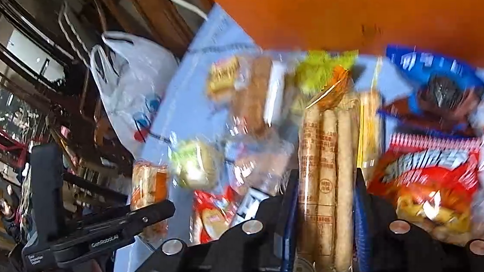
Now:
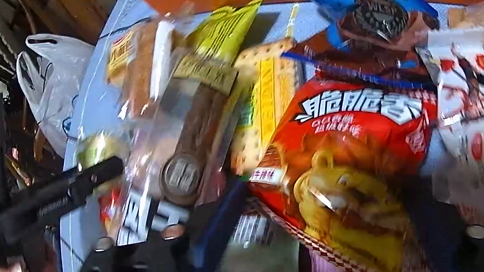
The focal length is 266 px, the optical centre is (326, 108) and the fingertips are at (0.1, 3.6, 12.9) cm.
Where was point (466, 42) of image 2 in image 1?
out of view
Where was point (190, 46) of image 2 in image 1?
[296, 85]
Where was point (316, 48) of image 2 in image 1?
[399, 110]
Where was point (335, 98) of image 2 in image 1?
[408, 160]
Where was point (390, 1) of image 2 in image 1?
[452, 82]
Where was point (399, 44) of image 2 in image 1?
[455, 113]
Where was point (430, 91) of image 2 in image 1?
[475, 144]
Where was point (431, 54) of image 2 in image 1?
[477, 121]
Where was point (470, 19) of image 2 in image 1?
out of view
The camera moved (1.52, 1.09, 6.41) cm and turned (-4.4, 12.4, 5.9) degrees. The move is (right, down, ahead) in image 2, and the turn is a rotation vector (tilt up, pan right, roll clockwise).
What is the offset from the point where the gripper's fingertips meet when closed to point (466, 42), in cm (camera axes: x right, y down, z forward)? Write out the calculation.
Same point in image 1: out of view, so can't triangulate
Estimated depth ≈ 11.4 cm
Right of the camera ≈ 6.8 cm
Down from the camera ≈ -3.2 cm
Offset = (right, down, depth) − fingertips = (6.8, -3.2, 11.4) − (0.1, 3.6, 12.9) = (6.7, -6.8, -1.5) cm
If I closed now, would that point be between the fingertips? no
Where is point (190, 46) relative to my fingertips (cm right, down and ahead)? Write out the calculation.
Same point in image 1: (296, 85)
Lens distortion: too large to triangulate
Estimated depth ≈ 19.2 cm
Right of the camera ≈ -11.0 cm
Down from the camera ≈ -5.1 cm
Offset = (right, down, depth) − fingertips = (-11.0, -5.1, 19.2) − (0.1, 3.6, 12.9) = (-11.1, -8.7, 6.3) cm
If I closed now, would that point be between the fingertips? no
